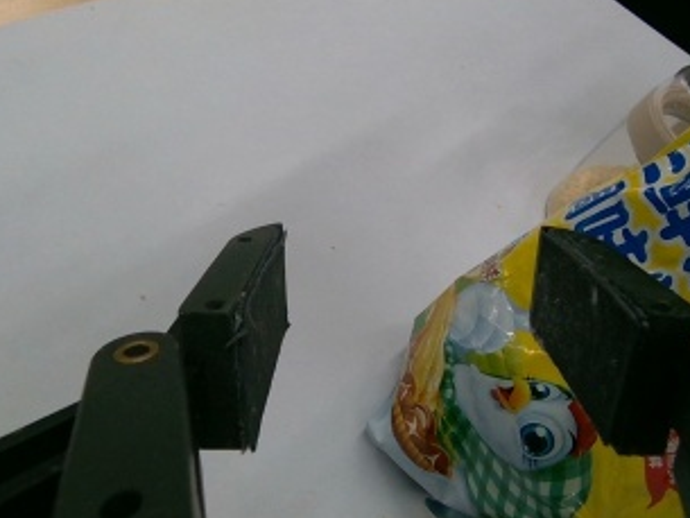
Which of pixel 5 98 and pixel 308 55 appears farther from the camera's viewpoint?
pixel 308 55

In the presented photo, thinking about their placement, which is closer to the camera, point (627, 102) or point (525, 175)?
point (525, 175)

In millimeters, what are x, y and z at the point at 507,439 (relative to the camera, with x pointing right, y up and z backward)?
(51, -56, -151)

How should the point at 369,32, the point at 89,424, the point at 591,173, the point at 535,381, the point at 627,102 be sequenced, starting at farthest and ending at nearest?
1. the point at 627,102
2. the point at 369,32
3. the point at 591,173
4. the point at 535,381
5. the point at 89,424

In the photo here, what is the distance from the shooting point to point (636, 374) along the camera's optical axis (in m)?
0.07

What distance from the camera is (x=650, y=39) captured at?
49.4cm

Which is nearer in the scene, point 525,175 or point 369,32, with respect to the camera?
point 525,175

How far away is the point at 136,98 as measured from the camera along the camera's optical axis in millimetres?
277

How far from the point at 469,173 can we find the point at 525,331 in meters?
0.18

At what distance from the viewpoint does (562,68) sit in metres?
0.42

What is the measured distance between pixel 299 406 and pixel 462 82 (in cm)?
27.3

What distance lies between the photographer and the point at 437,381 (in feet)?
0.59

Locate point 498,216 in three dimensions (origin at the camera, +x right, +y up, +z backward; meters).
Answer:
(0.097, 0.027, -0.307)

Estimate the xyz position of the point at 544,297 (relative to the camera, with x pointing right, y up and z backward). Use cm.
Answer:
(4.1, -0.8, -10.1)

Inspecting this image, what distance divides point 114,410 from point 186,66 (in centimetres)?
28.2

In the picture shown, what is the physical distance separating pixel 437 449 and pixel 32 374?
0.514ft

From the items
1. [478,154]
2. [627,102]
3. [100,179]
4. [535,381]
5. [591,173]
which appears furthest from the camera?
[627,102]

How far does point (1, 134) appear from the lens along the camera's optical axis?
9.55 inches

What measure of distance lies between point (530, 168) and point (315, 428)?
0.23 meters

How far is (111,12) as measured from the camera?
1.002ft

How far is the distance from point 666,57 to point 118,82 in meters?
0.51

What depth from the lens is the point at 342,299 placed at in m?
0.25

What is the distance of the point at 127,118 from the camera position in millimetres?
268
